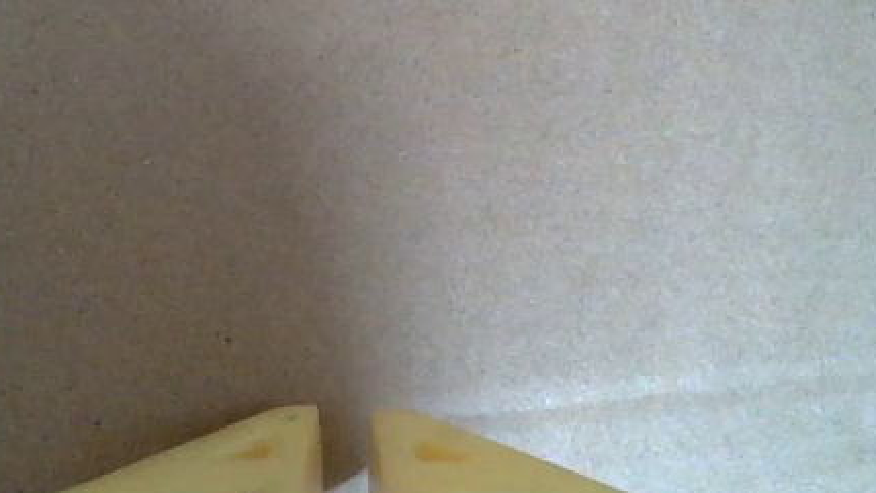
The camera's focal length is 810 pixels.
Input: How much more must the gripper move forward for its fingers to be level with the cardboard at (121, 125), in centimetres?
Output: Counting only the direction the gripper points, the cardboard at (121, 125) is ahead of the jaw tips by 1.1 centimetres.
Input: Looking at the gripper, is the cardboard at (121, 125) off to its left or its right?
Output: The cardboard at (121, 125) lies to the gripper's left.
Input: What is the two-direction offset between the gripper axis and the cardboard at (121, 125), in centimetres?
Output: The alignment correction needed for the cardboard at (121, 125) in the gripper frame is 2.4 centimetres left and 3.6 centimetres up.
